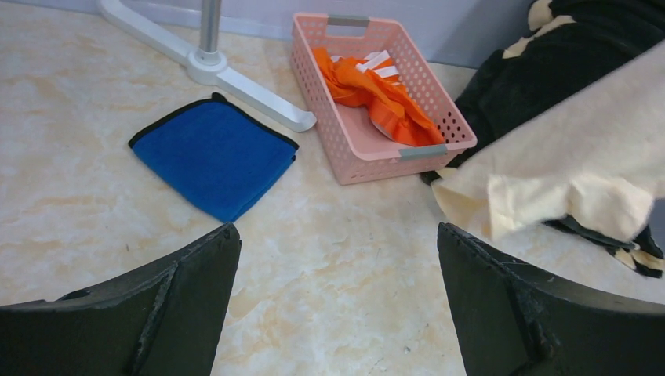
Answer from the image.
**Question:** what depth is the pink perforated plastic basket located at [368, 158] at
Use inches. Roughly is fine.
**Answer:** Somewhere near 16 inches.

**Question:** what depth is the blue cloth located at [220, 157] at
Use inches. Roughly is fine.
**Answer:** Somewhere near 17 inches.

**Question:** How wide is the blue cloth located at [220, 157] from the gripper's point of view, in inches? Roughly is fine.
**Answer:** 6 inches or so.

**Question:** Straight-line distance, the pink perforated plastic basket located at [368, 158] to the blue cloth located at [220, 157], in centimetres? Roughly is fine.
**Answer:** Close to 19 centimetres.

